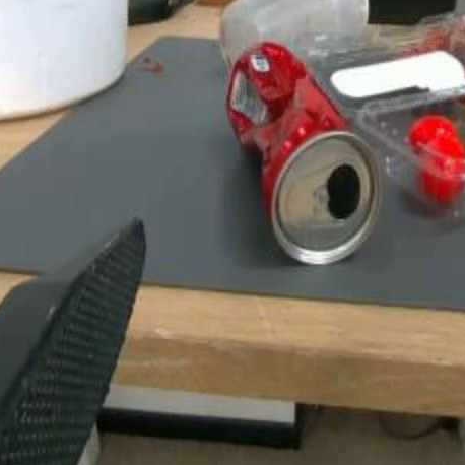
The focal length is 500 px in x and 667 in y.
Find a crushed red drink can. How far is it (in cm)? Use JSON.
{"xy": [321, 175], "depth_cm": 22.8}
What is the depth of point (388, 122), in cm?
32.6
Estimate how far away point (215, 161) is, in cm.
32.7
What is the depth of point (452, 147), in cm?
29.0
